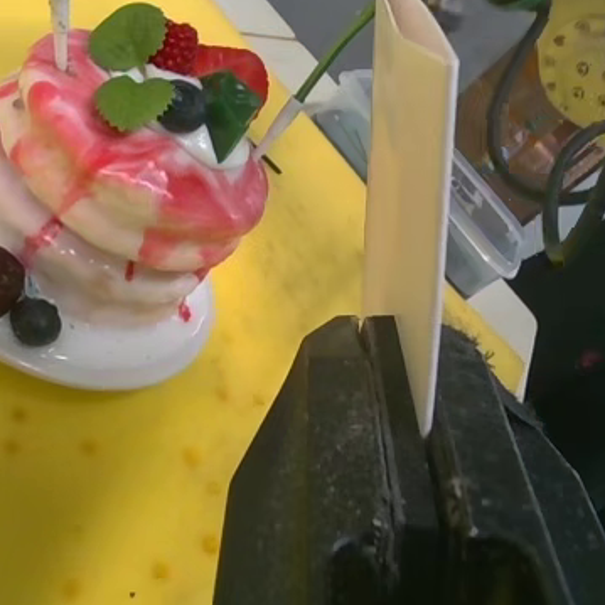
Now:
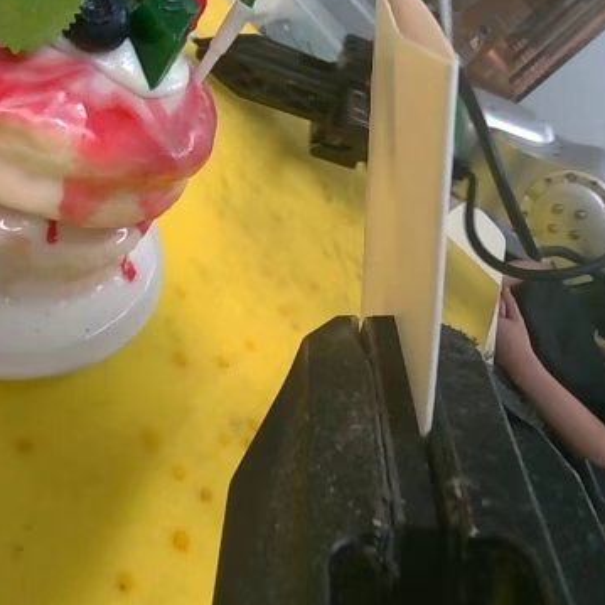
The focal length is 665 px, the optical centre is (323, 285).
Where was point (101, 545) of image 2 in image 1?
[145, 536]
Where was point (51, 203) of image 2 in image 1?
[133, 247]
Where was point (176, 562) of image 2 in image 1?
[204, 561]
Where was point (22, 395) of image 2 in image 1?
[91, 406]
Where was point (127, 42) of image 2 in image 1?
[203, 126]
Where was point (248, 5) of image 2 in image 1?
[300, 101]
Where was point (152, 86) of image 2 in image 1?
[219, 161]
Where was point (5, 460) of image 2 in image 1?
[74, 456]
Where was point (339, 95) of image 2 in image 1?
hidden
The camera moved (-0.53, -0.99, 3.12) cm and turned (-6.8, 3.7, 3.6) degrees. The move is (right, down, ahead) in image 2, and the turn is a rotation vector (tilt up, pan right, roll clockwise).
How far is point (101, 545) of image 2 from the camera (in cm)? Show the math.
Same point in image 1: (145, 536)
Lens distortion: small
Corrected for the turn = (145, 536) rotated by (6.8, -3.7, -3.6) degrees = (119, 465)
Shift in y = 465 - 545 = -80 px
Pixels from centre = 465 - 285 = 180 px
Depth = (focal length * move down - pixels from centre * move ahead) / shift = (665 * (-0.99) - 180 * 3.12) / (-80) = (-658.35 - 561.6) / (-80) = -1219.95 / (-80) = 15.2 cm
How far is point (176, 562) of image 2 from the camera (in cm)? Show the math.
Same point in image 1: (204, 561)
Lens distortion: small
Corrected for the turn = (204, 561) rotated by (6.8, -3.7, -3.6) degrees = (180, 483)
Shift in y = 483 - 562 = -79 px
Pixels from centre = 483 - 285 = 198 px
Depth = (focal length * move down - pixels from centre * move ahead) / shift = (665 * (-0.99) - 198 * 3.12) / (-79) = (-658.35 - 617.76) / (-79) = -1276.11 / (-79) = 16.2 cm
